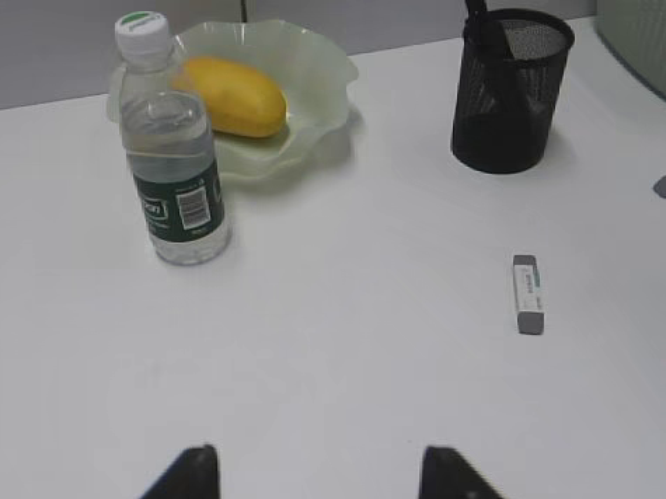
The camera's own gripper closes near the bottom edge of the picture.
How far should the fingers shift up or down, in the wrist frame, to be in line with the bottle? 2.8 cm up.
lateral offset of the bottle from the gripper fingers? 8.7 cm left.
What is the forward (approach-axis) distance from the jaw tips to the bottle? 33.2 cm.
